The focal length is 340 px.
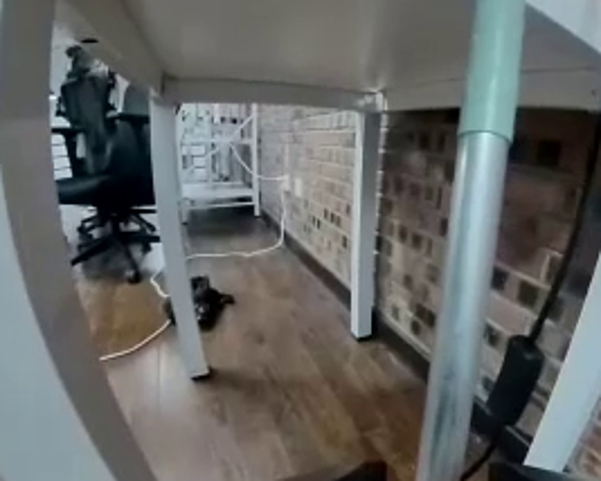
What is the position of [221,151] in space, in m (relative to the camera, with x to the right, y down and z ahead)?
(-0.657, -0.722, 2.957)

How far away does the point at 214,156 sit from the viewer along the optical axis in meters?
2.932

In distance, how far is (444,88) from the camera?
1.854ft

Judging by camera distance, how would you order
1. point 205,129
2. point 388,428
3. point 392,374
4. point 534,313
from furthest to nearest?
point 205,129 → point 392,374 → point 388,428 → point 534,313

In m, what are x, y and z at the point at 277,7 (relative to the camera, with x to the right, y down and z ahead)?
(-0.032, -0.198, 0.283)

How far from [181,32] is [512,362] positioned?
455 mm

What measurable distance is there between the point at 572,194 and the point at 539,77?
0.180m

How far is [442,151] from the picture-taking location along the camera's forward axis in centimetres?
69.8

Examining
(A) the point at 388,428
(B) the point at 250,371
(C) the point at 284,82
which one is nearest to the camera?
(A) the point at 388,428

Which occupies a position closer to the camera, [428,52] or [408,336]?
[428,52]

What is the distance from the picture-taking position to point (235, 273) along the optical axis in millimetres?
1690

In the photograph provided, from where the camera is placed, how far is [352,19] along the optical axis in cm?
29.4

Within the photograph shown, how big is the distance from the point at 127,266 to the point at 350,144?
124.0 cm

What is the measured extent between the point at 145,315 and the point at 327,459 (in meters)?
0.949

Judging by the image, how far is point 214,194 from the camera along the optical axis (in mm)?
2916

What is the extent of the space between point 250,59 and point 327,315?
0.900 meters

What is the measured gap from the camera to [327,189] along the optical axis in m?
1.401

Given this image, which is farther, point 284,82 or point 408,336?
point 408,336

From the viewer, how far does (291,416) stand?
760 millimetres

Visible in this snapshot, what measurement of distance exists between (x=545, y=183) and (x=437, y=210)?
293 millimetres

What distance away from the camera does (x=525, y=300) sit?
1.594 feet

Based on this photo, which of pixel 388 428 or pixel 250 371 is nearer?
pixel 388 428

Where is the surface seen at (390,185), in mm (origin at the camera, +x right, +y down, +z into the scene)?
(237, -156, 917)
